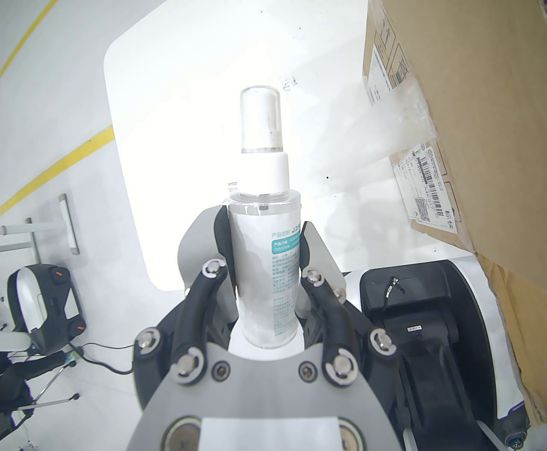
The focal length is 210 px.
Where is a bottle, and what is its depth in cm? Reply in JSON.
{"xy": [263, 209], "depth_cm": 9.5}
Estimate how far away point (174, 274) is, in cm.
44.2
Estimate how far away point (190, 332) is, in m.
0.067
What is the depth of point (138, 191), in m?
0.443
